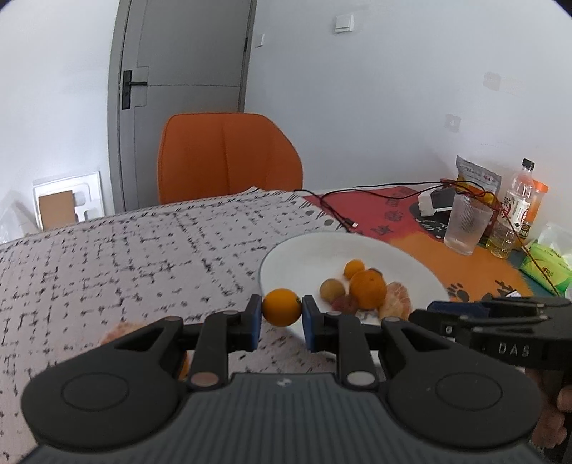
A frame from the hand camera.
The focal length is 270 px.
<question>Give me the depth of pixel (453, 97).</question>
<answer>About 613 mm.</answer>
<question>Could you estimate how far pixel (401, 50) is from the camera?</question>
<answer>It's roughly 696 mm from the lens.</answer>
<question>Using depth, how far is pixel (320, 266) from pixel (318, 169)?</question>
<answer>I get 960 mm.</answer>
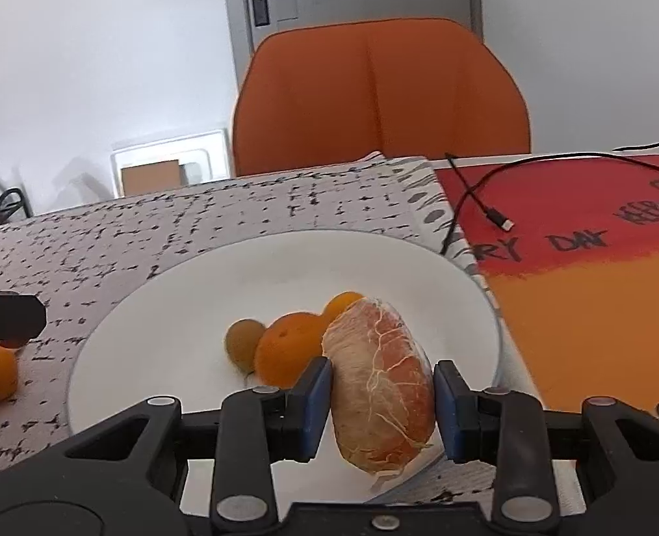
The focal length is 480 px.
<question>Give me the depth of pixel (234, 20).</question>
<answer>About 1500 mm.</answer>
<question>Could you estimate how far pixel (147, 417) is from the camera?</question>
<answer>It's roughly 84 mm from the lens.</answer>
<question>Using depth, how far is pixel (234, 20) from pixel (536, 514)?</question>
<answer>I get 1731 mm.</answer>
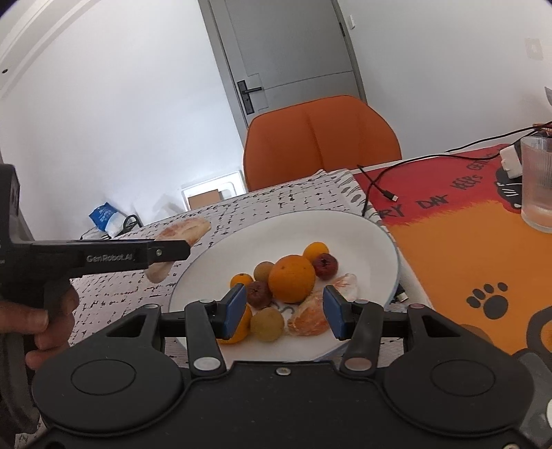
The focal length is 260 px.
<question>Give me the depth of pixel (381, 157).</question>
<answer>About 712 mm.</answer>
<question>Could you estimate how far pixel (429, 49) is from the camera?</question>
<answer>It's roughly 663 mm from the lens.</answer>
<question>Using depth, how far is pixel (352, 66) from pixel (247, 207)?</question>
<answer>I get 1510 mm.</answer>
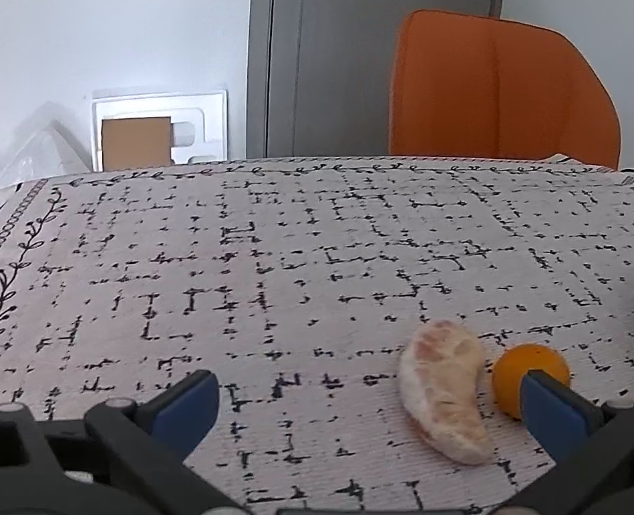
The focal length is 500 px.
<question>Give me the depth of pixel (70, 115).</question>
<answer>About 1519 mm.</answer>
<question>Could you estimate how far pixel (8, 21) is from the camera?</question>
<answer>It's roughly 1298 mm from the lens.</answer>
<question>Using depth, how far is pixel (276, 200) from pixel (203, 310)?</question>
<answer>I get 158 mm.</answer>
